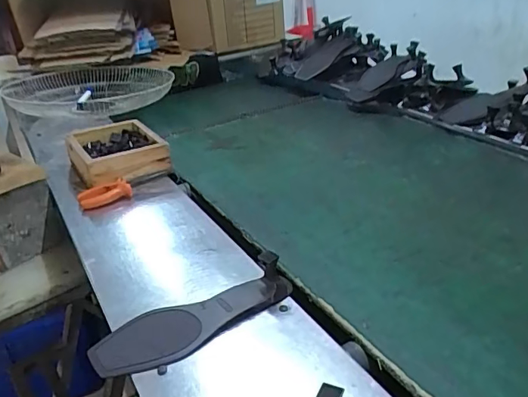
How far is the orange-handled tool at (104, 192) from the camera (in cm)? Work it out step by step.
Edges: (78, 203), (131, 185)
Physical size across the line of sight ≈ 9.5 cm
Apparent size = √((131 - 78)² + (203 - 185)²) = 56 px
Focal length ≈ 480 px
Depth = focal length × physical size / apparent size = 480 × 9.5 / 56 = 81.4 cm
